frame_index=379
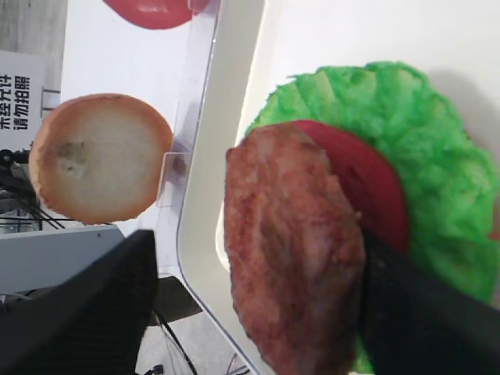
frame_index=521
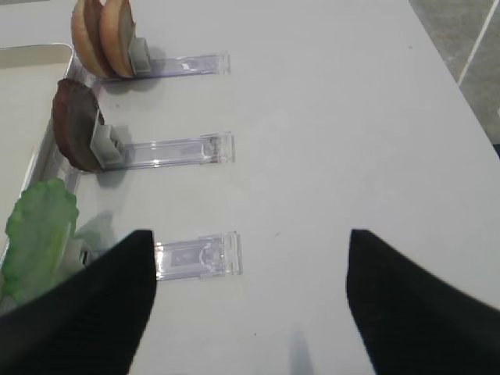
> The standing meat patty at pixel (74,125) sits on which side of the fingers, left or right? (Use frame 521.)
left
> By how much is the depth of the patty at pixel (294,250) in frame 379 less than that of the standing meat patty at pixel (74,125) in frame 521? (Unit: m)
0.244
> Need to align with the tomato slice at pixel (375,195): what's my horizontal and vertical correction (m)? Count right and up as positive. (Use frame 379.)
+0.040, +0.017
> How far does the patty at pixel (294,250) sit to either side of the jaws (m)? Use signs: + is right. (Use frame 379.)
+0.012
